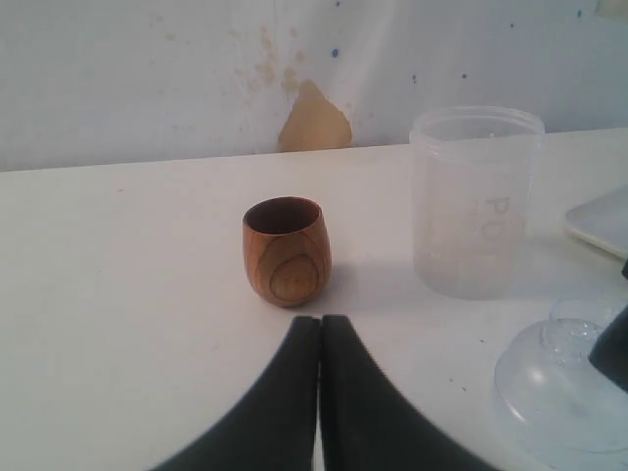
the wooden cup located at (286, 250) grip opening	7.1 cm
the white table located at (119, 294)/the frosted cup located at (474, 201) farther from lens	The white table
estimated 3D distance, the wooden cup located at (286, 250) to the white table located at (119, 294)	17.4 cm
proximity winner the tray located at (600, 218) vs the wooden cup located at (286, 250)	The wooden cup
